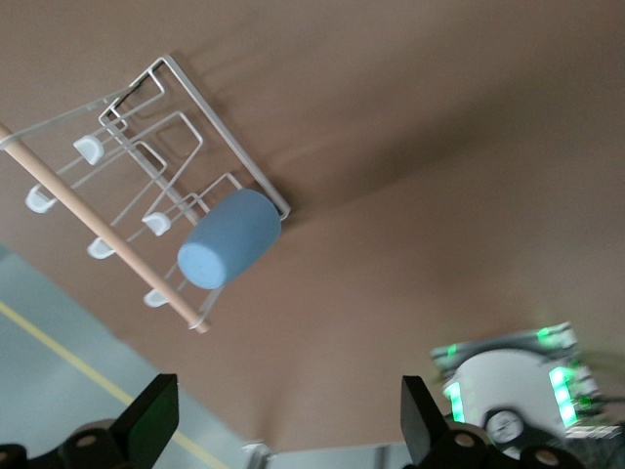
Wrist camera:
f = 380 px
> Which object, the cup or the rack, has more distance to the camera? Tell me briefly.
Probably the rack.
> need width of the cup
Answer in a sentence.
My estimate is 7.0 cm.
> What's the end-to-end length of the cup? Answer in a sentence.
I'd put the cup at 12.8 cm.
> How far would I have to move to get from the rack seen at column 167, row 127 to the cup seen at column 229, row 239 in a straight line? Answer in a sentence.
They're about 18.1 cm apart.
